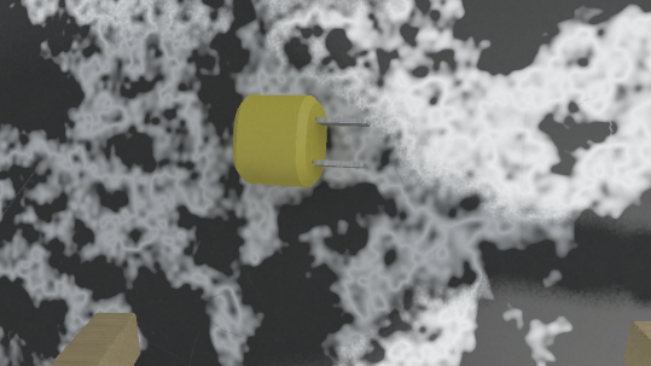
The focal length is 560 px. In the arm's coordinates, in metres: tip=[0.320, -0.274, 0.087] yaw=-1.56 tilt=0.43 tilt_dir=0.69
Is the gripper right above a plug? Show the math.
Plug: at (285, 140)
Spot straight below the gripper: (417, 300)
Error right in the picture ≈ -0.035 m
Error up in the picture ≈ 0.048 m
Picture right, in the arm's axes = (cos(yaw), sin(yaw)) = (cos(-1.56), sin(-1.56)) = (0.011, -1.000)
Picture up, in the arm's axes = (-sin(yaw), cos(yaw)) = (1.000, 0.011)
Move = error right × picture right + error up × picture up = -0.035 × (0.011, -1.000) + 0.048 × (1.000, 0.011) = (0.048, 0.036) m
Target = tip + move = (0.320, -0.274) + (0.048, 0.036) = (0.368, -0.238) m
Distance to move = √(0.048² + 0.036²) = 0.060 m
Lined up (within 0.02 m)? 0.060 ≥ 0.02, so no
